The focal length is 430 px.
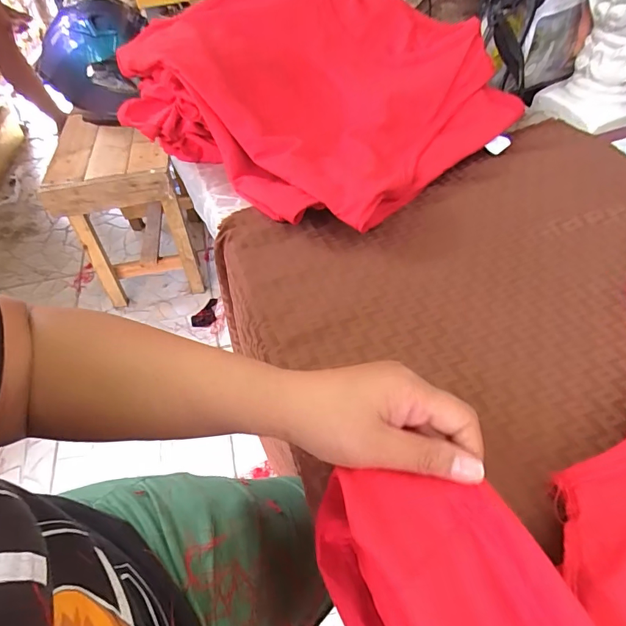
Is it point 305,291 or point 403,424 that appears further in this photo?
point 305,291

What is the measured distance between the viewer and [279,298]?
1.368 feet

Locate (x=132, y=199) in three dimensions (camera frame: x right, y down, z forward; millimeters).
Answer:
(-435, -271, 1019)

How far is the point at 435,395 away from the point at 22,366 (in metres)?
0.235

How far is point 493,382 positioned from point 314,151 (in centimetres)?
32.5

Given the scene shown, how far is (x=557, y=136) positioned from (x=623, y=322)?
318 millimetres

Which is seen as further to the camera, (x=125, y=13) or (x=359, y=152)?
(x=125, y=13)

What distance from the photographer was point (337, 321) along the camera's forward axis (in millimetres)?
398

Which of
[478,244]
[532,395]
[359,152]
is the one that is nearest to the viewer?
[532,395]

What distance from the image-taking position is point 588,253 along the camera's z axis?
1.457 ft

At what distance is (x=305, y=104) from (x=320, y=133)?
7.4cm

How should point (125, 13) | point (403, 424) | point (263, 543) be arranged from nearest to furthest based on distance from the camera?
point (403, 424) → point (263, 543) → point (125, 13)

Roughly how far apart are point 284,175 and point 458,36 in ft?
1.010

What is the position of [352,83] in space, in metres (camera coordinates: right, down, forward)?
(0.053, -0.312, 0.600)

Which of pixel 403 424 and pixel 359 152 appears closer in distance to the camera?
pixel 403 424

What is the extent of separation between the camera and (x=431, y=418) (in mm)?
237

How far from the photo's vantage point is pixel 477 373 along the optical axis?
0.363 m

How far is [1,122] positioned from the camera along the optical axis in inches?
73.51

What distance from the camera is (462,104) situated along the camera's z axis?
1.867 feet

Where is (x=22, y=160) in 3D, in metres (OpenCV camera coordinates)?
(-1.306, -0.687, 1.888)

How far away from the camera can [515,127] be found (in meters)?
0.599

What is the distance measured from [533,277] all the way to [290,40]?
1.516ft

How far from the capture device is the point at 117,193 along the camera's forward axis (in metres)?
0.991
